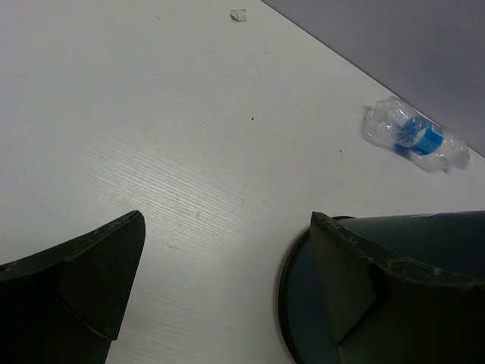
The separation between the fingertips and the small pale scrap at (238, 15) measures 403 mm.
